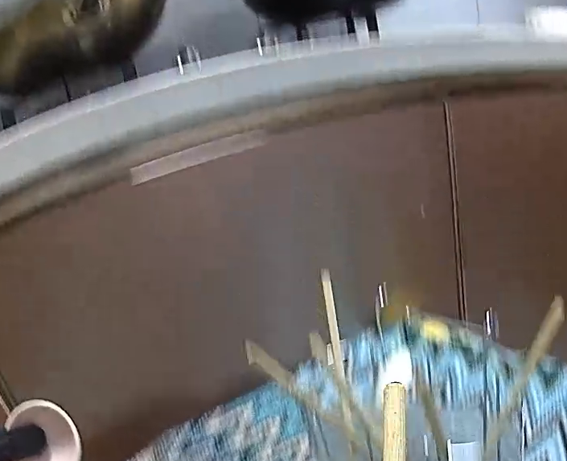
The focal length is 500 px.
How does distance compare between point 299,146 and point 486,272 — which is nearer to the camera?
point 299,146

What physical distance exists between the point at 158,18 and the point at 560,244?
2.296 feet

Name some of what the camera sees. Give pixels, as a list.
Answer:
- utensil holder [430, 442]

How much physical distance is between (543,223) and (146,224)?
0.540 m

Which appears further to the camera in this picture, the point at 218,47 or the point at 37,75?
the point at 218,47

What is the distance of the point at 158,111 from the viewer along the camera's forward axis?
0.441 meters

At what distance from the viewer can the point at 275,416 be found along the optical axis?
472 millimetres

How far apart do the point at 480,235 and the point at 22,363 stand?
22.31 inches

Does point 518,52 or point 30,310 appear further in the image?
point 518,52

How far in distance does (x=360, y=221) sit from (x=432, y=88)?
176 millimetres

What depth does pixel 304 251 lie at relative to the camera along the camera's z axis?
0.534 m

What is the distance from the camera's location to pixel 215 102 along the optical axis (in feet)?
1.500

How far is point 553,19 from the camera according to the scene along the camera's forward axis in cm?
104.5

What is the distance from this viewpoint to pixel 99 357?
475mm

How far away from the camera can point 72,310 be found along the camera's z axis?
0.455 metres

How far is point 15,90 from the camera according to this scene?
0.624 m

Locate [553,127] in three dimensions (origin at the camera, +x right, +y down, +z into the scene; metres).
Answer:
(0.366, -0.164, 0.620)

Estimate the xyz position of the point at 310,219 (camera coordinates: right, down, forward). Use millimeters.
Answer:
(28, -12, 527)
